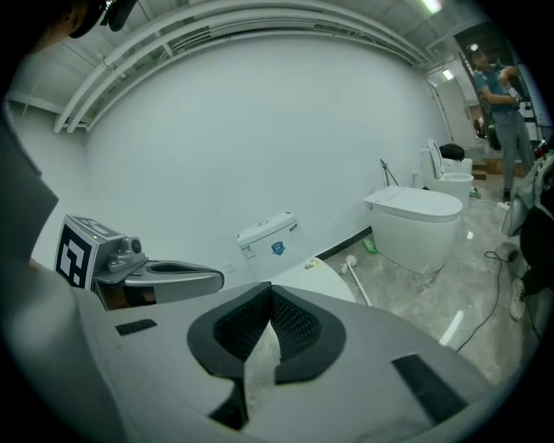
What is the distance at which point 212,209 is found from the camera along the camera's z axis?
37.88 inches

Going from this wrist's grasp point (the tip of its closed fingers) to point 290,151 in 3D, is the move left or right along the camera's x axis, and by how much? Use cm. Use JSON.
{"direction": "right", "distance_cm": 13.3}

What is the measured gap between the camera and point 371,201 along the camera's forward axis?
2.741 feet

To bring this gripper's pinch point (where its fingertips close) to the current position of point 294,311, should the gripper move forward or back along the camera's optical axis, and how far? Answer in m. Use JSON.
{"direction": "back", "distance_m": 0.036}

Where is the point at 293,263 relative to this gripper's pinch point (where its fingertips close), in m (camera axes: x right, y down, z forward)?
(0.106, 0.178, 0.579)

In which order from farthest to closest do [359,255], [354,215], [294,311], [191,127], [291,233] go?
[354,215] → [359,255] → [191,127] → [291,233] → [294,311]

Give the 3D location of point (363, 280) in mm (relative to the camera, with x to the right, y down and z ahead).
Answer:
(653, 444, 811)

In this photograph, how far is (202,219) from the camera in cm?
96.3

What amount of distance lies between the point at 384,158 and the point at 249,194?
1.503 meters

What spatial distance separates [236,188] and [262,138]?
44.0 centimetres

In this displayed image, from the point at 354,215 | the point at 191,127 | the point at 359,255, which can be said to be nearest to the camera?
the point at 191,127

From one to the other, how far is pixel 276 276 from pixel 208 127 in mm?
1159

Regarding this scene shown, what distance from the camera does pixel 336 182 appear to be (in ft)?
3.551

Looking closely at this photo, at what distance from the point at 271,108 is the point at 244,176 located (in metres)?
0.627

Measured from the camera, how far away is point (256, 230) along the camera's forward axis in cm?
66.7

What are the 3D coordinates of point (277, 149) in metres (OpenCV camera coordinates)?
(0.022, -0.565, 0.958)

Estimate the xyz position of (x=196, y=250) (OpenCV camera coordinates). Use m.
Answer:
(-0.664, 0.252, 0.998)

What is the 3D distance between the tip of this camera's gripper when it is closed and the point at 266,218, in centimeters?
94.2

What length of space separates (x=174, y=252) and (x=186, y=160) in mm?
780

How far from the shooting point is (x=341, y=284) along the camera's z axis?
42.2 centimetres

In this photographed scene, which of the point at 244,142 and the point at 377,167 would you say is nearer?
the point at 244,142

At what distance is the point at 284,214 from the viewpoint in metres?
0.749

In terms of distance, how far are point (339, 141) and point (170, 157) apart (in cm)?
146.4

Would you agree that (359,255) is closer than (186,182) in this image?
No

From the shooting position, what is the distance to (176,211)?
0.915 meters

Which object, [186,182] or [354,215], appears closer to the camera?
[186,182]

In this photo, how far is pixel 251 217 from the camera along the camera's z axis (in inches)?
40.29
